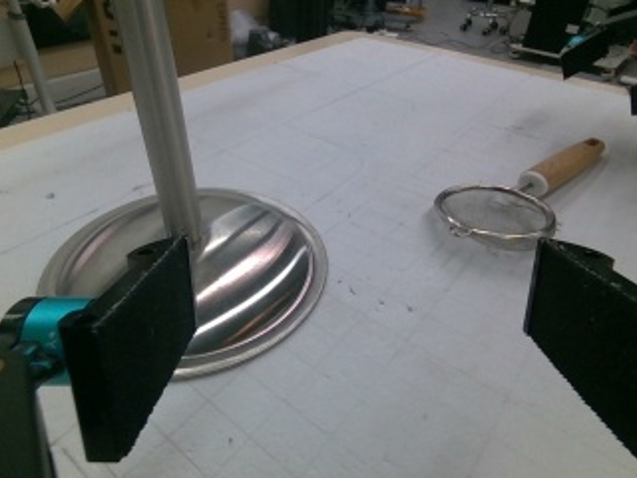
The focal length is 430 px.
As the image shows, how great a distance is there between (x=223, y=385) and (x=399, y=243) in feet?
0.430

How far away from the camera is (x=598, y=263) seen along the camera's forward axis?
0.084 metres

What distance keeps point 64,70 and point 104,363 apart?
264.1cm

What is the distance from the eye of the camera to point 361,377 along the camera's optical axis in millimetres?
184

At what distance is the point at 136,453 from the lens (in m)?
0.155

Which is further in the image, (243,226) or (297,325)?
(243,226)

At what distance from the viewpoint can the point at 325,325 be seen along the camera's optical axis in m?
0.207

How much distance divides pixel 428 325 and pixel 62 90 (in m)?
2.383

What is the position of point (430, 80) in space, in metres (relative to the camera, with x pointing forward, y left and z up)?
(0.508, -0.132, 0.186)

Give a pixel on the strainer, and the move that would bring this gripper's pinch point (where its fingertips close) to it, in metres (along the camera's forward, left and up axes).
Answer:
[496,212], offset (0.177, -0.110, 0.026)

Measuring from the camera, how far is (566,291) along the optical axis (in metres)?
0.087

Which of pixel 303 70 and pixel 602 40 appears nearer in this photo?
pixel 602 40

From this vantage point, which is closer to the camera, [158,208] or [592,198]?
[158,208]

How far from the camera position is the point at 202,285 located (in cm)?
21.2

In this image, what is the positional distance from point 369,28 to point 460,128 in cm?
323.5

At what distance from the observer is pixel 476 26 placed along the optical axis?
11.771 feet

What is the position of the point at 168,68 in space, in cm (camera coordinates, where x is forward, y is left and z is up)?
(17.3, 6.0, 6.8)

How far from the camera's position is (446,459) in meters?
0.158
